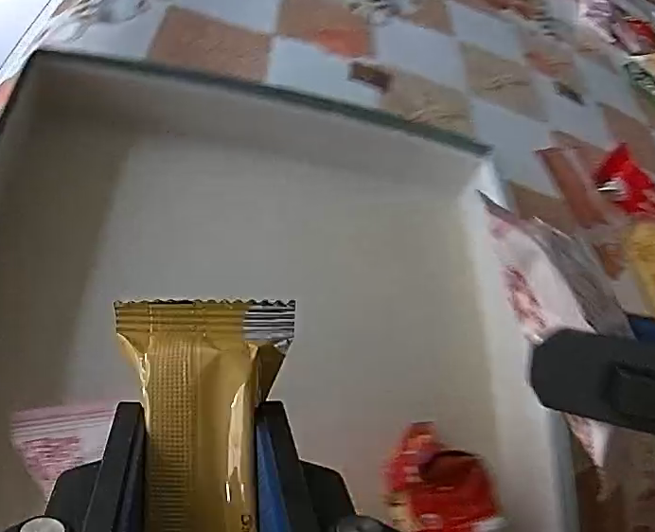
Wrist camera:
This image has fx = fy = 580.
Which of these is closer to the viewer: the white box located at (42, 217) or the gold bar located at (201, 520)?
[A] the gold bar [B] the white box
A
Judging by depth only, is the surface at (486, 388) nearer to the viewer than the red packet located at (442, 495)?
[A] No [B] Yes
A
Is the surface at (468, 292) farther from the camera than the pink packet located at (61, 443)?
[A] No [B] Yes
B
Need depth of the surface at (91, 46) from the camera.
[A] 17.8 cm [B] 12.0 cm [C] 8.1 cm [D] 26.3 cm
D
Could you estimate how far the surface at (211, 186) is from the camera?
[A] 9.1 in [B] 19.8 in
A
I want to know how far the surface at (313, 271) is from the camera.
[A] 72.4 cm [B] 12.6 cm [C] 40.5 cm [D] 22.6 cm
D
